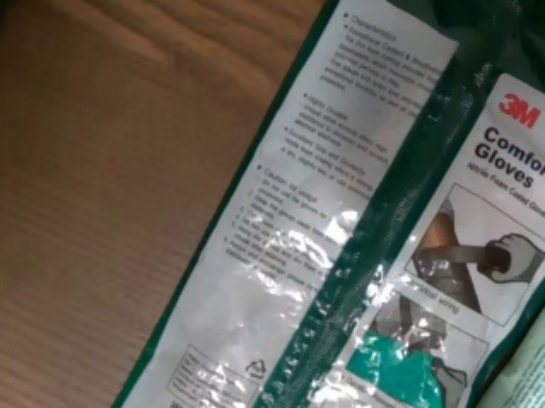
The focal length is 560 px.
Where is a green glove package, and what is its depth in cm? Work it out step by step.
Location: (468, 111)
Edges: (226, 198), (496, 363)
Size in pixels = √((496 − 226)² + (363 − 198)²) = 316 px
Real size ≈ 12.8 cm
Depth = focal length × real size / size in pixels = 560 × 12.8 / 316 = 22.7 cm
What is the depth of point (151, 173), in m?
0.236
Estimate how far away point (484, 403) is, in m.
0.226
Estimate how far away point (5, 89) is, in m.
0.234
